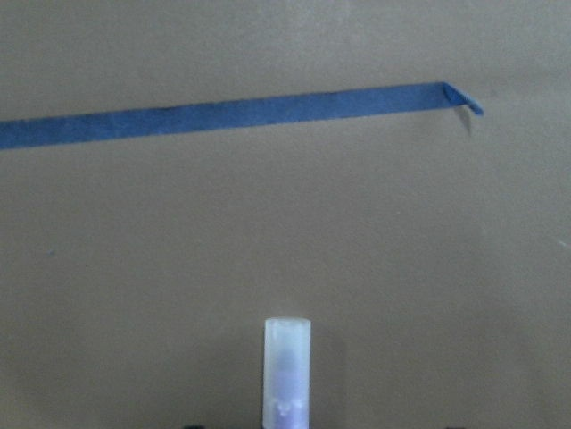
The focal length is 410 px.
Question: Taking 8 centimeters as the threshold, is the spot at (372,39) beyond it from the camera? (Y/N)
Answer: Y.

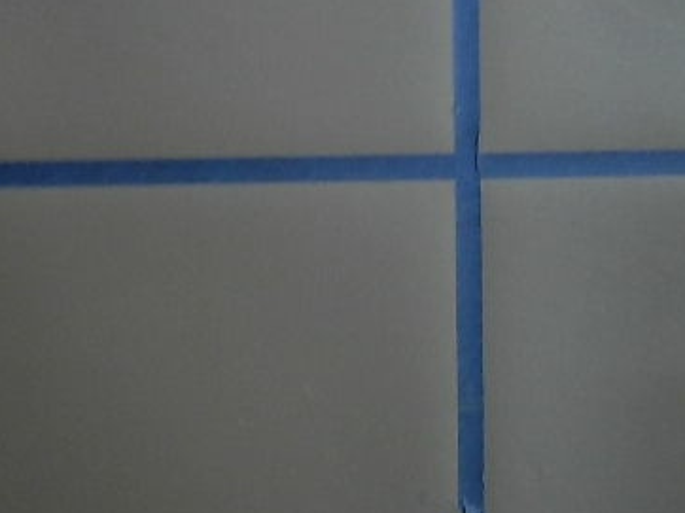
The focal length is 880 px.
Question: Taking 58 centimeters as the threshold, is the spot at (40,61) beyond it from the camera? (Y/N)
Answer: N.

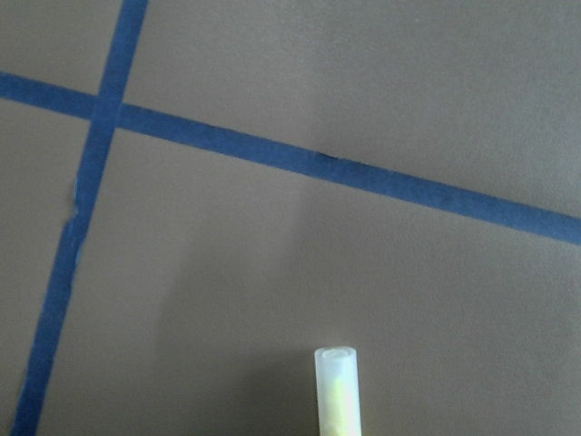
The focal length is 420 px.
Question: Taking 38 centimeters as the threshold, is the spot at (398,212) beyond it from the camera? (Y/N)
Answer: N.

